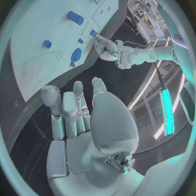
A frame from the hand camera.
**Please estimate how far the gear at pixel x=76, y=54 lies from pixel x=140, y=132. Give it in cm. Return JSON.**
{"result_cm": 336}

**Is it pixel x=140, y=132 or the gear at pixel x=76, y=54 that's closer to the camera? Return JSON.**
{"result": "gear at pixel x=76, y=54"}

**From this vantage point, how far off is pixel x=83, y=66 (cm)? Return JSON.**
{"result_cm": 47}

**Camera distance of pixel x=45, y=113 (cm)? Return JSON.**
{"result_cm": 55}

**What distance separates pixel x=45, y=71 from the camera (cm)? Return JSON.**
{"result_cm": 13}

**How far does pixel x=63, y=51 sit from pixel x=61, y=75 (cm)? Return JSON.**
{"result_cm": 13}

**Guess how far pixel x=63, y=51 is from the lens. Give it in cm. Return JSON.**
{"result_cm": 15}

